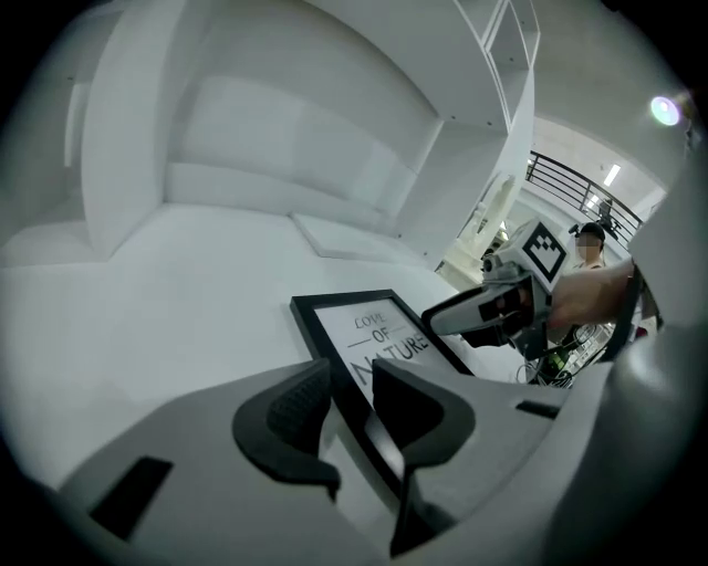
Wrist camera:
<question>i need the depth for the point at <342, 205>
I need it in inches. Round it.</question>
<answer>From the viewpoint of this photo, the point at <342, 205> is 18 in away.</answer>
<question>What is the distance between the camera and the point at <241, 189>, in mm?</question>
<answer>The point at <241, 189> lies at roughly 291 mm from the camera.</answer>
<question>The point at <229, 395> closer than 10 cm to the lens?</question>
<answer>Yes.</answer>
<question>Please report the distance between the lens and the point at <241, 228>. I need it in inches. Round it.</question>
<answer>The point at <241, 228> lies at roughly 10 in from the camera.</answer>
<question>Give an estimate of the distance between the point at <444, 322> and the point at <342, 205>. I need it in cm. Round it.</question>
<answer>The distance separating the point at <444, 322> and the point at <342, 205> is roughly 41 cm.</answer>
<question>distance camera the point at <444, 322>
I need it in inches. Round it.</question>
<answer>From the lens, the point at <444, 322> is about 7 in away.</answer>
